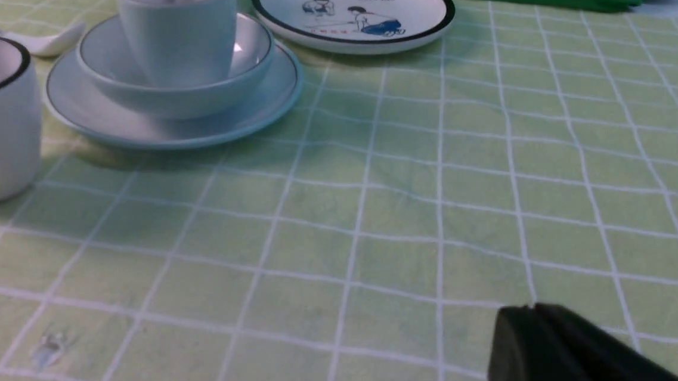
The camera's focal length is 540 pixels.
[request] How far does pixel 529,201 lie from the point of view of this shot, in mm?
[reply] 345 mm, roughly.
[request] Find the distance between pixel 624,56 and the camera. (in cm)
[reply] About 51.4 cm.
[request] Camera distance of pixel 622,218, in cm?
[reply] The depth is 33.8 cm.
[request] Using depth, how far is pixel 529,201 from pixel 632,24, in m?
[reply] Just about 0.344 m.
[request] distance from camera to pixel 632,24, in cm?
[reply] The camera is 57.3 cm from pixel 632,24.
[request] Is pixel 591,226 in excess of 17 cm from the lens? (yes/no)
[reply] Yes
